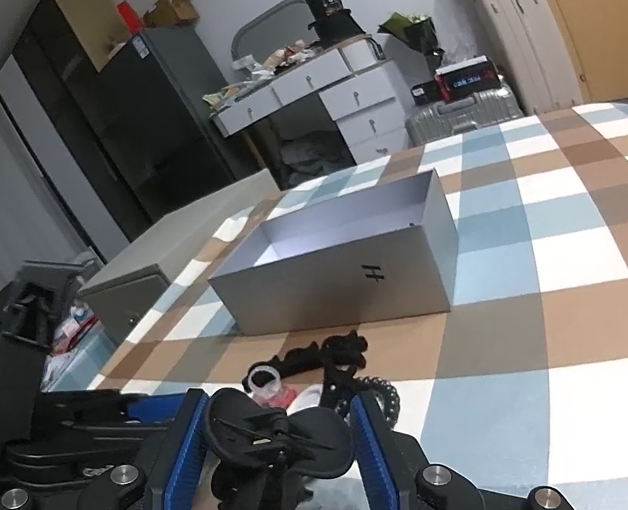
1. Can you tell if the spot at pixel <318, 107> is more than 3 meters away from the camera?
Nope
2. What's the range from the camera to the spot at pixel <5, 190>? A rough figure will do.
2.6 meters
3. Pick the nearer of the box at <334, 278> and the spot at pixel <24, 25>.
The box at <334, 278>
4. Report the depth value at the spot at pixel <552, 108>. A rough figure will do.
1.3 meters
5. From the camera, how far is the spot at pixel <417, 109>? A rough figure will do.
1.5 meters
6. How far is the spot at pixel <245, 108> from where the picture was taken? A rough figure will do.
1.9 meters
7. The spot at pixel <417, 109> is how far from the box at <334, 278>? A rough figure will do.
1.4 meters
